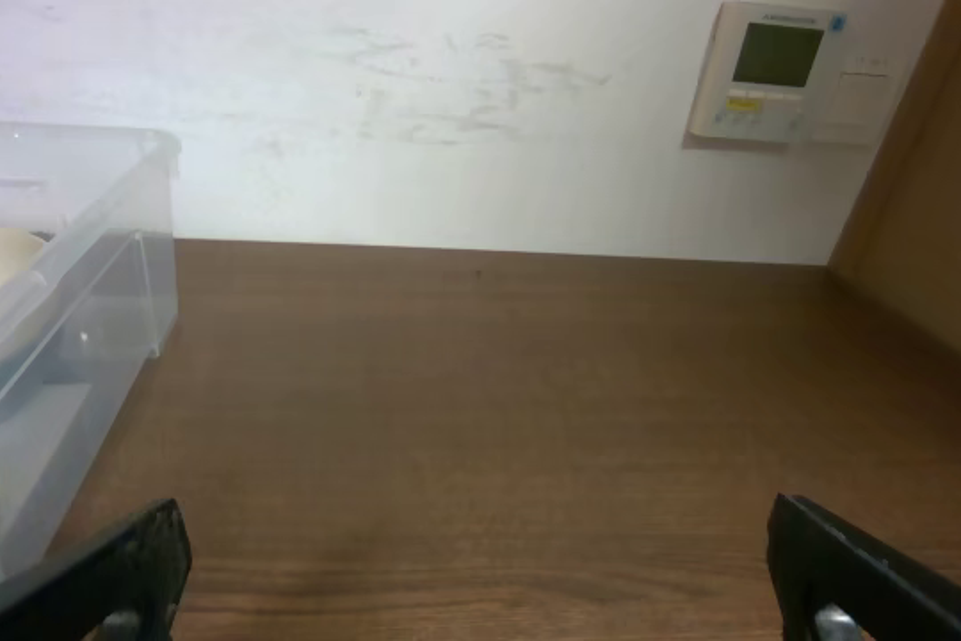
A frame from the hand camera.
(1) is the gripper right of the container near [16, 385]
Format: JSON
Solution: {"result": true}
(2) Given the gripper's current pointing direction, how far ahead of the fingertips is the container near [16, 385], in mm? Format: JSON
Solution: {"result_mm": 122}
